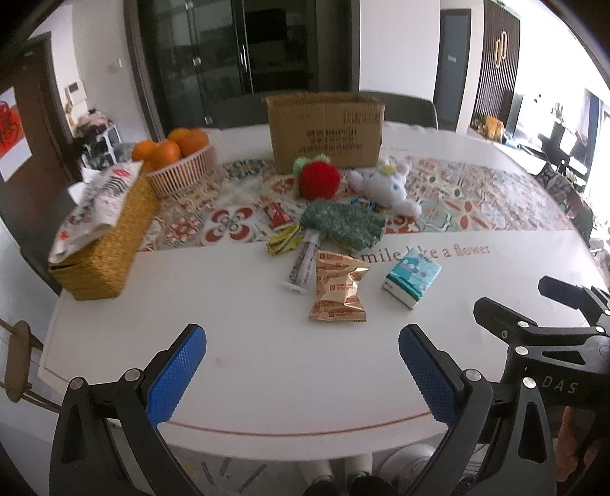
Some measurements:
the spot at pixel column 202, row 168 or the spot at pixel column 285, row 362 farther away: The spot at pixel column 202, row 168.
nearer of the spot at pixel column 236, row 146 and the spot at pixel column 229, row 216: The spot at pixel column 229, row 216.
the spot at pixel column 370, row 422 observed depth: 191 millimeters.
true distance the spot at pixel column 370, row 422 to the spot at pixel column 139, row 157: 704 millimeters.
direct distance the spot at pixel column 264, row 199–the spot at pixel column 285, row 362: 300 millimeters.
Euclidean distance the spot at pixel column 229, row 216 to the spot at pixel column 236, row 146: 341 millimeters.
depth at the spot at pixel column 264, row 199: 430 millimeters.
